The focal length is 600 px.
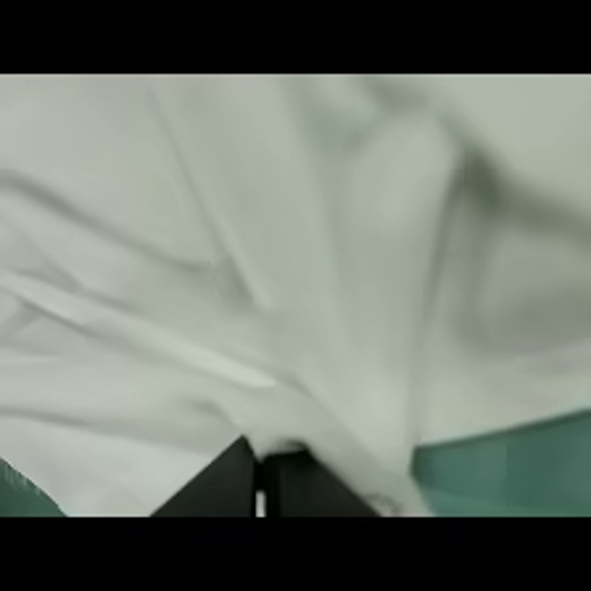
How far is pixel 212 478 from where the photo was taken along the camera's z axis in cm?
15.1

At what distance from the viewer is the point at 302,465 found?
0.526ft

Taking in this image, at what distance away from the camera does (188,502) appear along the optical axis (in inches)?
5.37

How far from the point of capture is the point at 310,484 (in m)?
0.148

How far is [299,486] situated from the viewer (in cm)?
14.6

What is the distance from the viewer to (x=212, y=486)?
0.477 feet

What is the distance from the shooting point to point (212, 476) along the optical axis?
6.00 inches

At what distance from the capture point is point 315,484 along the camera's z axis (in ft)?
0.486
